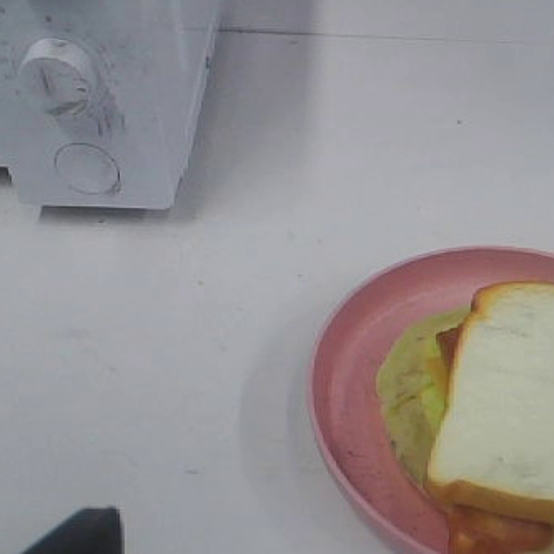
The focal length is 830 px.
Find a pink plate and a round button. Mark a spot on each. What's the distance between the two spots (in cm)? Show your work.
Pink plate: at (418, 288), depth ≈ 48.2 cm
Round button: at (85, 165), depth ≈ 48.8 cm
Difference in the image plane ≈ 20.7 cm
Depth difference = 48.8 − 48.2 = 0.6 cm
Total distance = √(difference in the image plane² + depth difference²) = √(20.7² + 0.6²) = 20.7 cm
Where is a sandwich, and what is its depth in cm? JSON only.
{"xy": [528, 398], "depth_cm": 38.6}
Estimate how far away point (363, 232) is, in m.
0.537
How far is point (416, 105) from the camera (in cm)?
63.6
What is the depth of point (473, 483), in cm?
35.6
